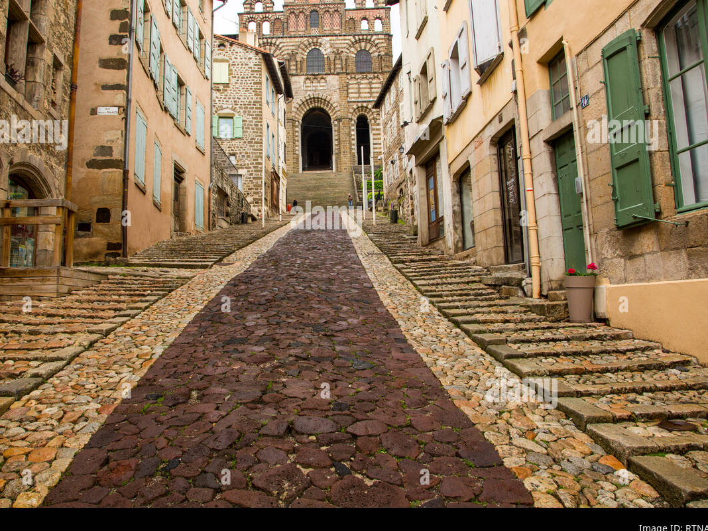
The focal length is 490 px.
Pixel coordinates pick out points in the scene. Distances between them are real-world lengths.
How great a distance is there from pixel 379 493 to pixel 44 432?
2.19 m

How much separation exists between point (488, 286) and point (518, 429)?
4.47 metres

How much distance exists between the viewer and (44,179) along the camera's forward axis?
821cm

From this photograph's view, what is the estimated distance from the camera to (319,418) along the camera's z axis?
3.27m

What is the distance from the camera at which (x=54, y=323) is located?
548 cm

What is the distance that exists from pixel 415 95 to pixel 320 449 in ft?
39.7

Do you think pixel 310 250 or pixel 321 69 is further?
pixel 321 69

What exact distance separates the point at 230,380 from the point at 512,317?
11.2 feet

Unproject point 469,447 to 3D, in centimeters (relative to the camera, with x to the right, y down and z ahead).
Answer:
(69, 108, 298)

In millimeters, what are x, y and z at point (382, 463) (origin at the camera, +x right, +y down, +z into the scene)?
(156, 1100, 2758)

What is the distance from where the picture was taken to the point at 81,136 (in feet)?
34.7

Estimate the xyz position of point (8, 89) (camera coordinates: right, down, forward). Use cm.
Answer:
(-512, -262, 683)

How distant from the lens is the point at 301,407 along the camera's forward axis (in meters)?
3.44

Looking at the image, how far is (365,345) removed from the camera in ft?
16.4

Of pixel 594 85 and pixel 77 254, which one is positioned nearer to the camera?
pixel 594 85

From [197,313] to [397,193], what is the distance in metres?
15.9

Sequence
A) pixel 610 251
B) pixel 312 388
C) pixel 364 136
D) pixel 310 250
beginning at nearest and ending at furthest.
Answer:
pixel 312 388, pixel 610 251, pixel 310 250, pixel 364 136

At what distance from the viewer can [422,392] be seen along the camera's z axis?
12.6ft

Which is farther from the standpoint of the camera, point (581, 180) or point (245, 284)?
point (245, 284)

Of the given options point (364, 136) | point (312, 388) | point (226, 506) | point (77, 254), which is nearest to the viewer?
point (226, 506)

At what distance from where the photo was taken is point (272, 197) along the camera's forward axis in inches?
1108

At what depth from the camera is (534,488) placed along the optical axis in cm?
257

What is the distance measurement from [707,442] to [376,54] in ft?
143
